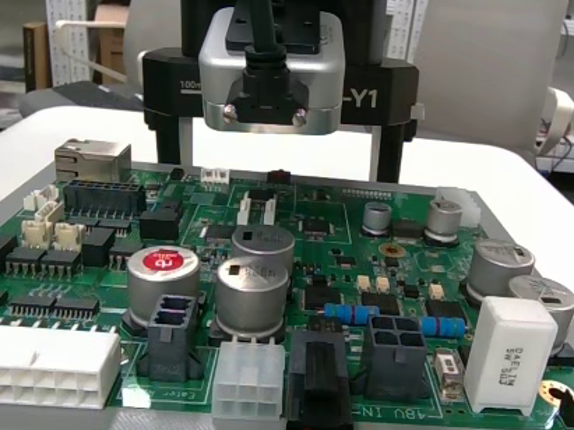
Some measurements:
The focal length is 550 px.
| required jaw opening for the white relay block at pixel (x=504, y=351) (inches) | 0.6 |
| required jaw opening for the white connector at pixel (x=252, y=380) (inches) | 0.6 |
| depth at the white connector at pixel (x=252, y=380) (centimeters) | 11.3 |
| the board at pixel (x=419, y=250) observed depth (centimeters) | 18.9 |
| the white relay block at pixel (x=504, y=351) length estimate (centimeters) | 2.5 |
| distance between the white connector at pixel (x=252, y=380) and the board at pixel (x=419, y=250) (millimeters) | 91 |
